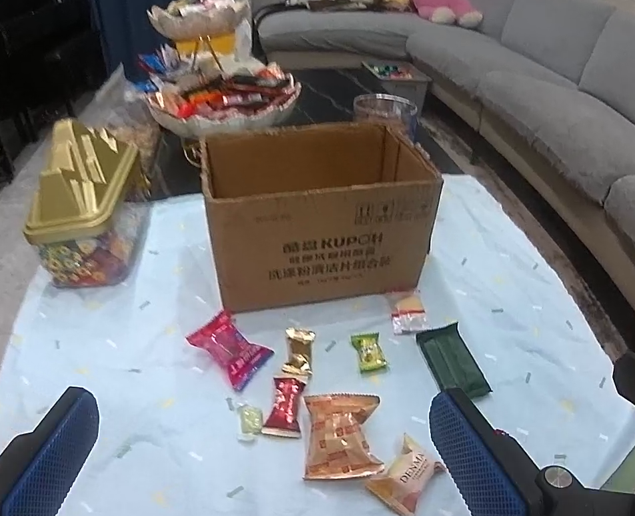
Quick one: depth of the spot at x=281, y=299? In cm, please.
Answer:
44.5 centimetres.
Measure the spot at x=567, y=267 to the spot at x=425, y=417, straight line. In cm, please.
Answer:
104.8 centimetres.
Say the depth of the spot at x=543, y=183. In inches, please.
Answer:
45.3 inches.
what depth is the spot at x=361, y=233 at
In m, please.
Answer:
0.407 metres.
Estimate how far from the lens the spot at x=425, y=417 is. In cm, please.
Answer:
36.0 centimetres.
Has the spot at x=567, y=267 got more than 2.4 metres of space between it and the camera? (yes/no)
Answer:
No.
